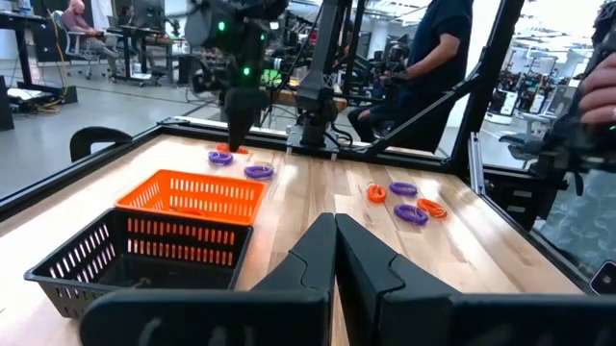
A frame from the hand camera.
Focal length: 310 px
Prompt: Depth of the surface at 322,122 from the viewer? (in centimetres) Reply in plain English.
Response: The depth is 74.0 centimetres.

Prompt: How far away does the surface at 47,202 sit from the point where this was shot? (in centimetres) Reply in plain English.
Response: The surface at 47,202 sits about 42.4 centimetres away.

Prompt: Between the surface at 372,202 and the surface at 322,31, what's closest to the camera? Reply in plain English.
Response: The surface at 372,202, it seems.

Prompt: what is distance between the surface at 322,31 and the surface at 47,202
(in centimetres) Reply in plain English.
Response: Close to 57.8 centimetres.

